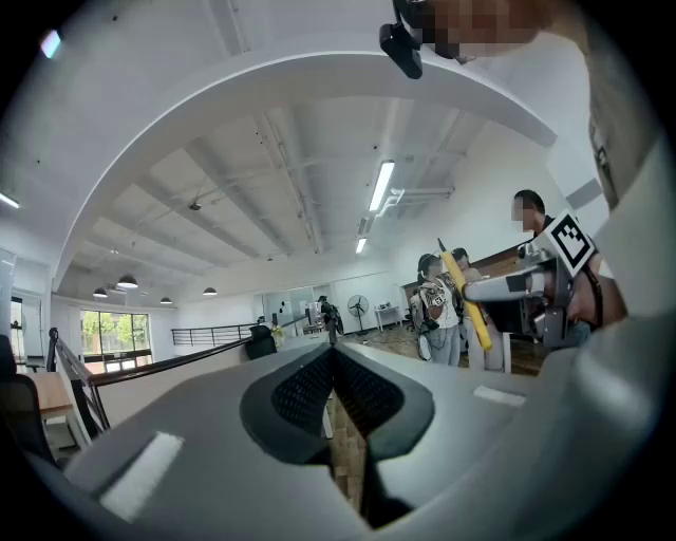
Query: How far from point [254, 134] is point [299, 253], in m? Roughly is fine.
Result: Roughly 4.74 meters in a straight line.
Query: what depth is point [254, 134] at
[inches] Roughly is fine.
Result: Its depth is about 68 inches.
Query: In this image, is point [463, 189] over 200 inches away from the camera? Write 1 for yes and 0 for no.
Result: 0
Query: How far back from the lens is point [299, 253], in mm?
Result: I'd say 6284 millimeters.
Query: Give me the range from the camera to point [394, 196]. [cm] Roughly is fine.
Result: I'd estimate 259 centimeters.
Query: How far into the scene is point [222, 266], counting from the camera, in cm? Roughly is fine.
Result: 578 centimeters from the camera.
